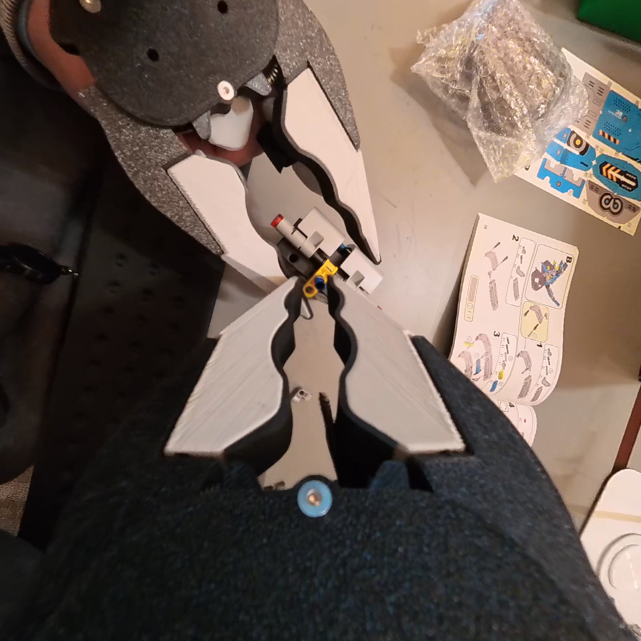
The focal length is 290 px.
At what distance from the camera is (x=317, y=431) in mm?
295

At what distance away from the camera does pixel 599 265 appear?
328 millimetres

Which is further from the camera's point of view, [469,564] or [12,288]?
[12,288]

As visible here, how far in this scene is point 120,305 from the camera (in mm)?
230

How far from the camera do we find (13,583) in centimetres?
20.8

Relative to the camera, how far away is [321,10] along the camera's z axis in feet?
0.801

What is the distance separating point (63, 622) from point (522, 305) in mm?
368

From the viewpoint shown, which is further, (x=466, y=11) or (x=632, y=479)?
(x=632, y=479)

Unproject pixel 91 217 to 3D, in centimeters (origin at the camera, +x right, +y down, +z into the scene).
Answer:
(-17.9, -8.0, 22.6)

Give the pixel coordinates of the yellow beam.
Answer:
(322, 268)

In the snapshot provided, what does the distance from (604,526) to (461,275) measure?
369 millimetres

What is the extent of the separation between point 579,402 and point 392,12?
449 mm

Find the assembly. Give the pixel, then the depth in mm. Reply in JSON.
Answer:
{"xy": [309, 236], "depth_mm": 158}

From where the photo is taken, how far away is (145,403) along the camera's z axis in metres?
0.074

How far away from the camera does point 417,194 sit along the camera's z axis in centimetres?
28.2

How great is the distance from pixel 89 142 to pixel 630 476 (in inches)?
26.21

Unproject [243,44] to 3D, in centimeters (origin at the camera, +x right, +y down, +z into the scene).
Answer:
(-2.9, -10.3, 10.7)

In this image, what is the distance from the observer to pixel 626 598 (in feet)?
1.273

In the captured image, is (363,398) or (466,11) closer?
(363,398)
